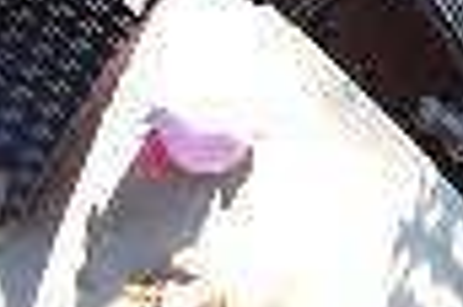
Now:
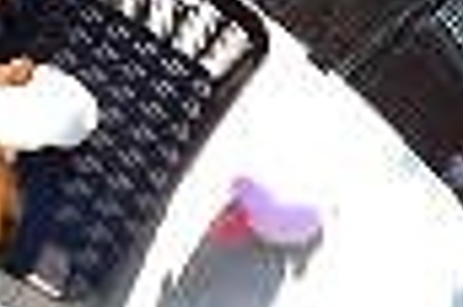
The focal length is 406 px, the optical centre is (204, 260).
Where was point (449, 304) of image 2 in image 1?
[394, 238]
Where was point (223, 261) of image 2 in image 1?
[147, 189]
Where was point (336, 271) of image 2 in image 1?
[265, 202]
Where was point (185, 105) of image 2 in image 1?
[110, 39]
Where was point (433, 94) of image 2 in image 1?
[399, 35]
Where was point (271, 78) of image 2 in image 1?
[200, 12]
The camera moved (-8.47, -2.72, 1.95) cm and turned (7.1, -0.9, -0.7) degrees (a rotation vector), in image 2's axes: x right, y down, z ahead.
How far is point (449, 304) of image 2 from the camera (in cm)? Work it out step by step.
In image 1: (394, 238)
Lens distortion: too large to triangulate
Depth ~ 60.0 cm
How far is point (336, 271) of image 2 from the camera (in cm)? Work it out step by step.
In image 1: (265, 202)
Lens distortion: small
Without the rotation = (265, 202) rotated by (-7.1, 0.9, 0.7) degrees = (271, 253)
Disparity in x = 271 - 336 = -65 px
Pixels from centre = 271 - 204 = 67 px
Depth = (focal length * move right - pixels from centre * move ahead) / disparity = (406 * (-8.47) - 67 * 1.95) / (-65) = (-3438.82 - 130.65) / (-65) = -3569.47 / (-65) = 54.9 cm
